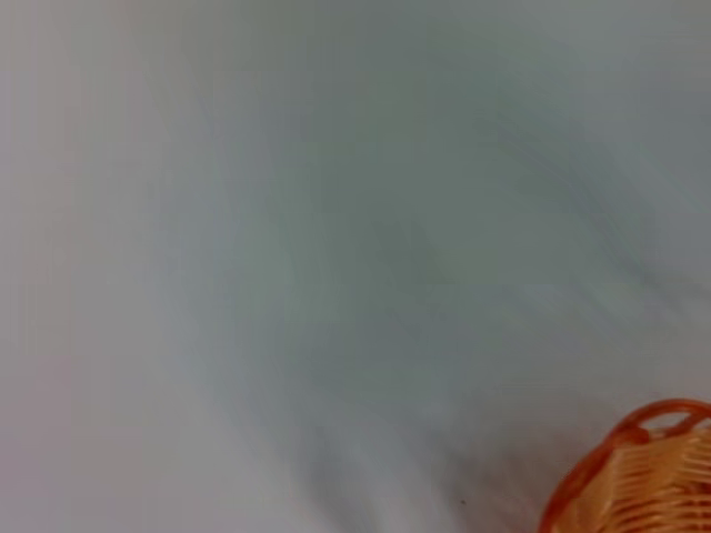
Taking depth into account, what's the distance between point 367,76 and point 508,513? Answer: 17.0 cm
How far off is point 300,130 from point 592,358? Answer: 13.7 cm
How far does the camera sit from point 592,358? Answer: 24.9 cm
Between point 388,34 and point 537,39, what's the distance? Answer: 6.3 cm
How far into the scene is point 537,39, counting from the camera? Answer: 28.5 cm
